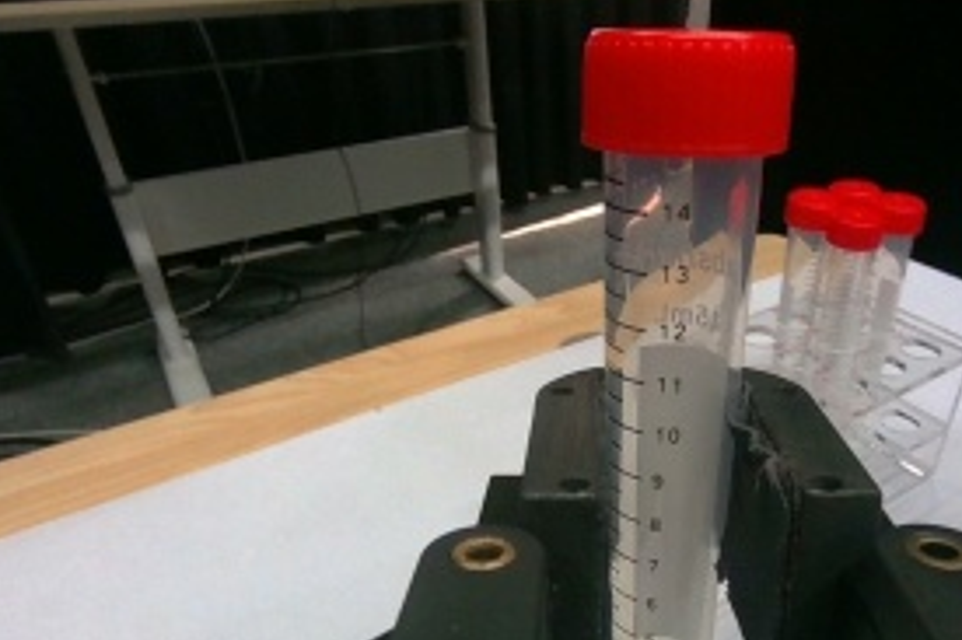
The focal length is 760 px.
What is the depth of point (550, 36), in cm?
219.8
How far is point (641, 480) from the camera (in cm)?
8.3
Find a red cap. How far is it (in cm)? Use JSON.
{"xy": [690, 89], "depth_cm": 6.4}
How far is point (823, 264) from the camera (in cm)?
31.2
